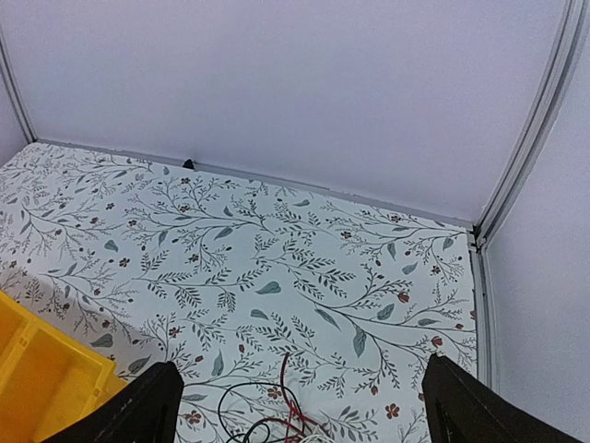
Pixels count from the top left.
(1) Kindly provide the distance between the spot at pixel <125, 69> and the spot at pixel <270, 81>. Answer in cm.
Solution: 29.5 cm
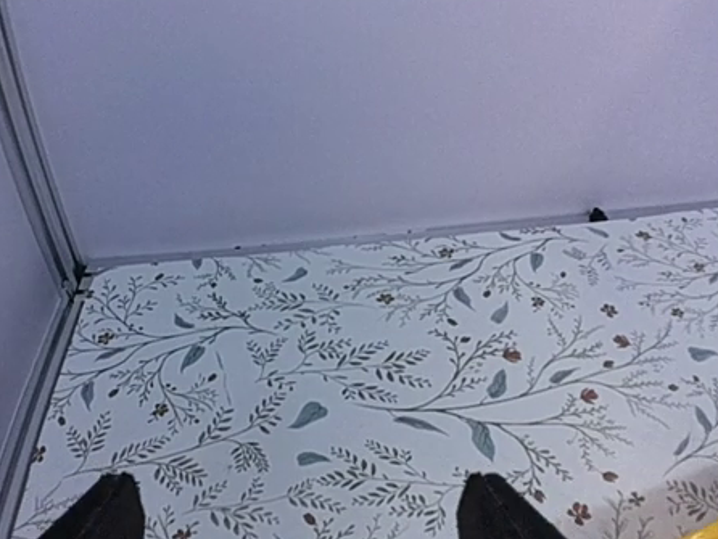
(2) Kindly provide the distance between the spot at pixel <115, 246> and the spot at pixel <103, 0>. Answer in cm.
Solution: 27.4 cm
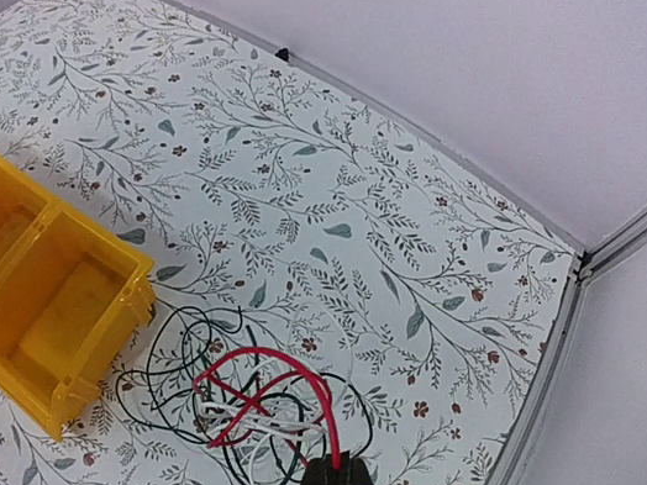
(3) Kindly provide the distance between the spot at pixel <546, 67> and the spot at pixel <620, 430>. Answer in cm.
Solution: 39.4 cm
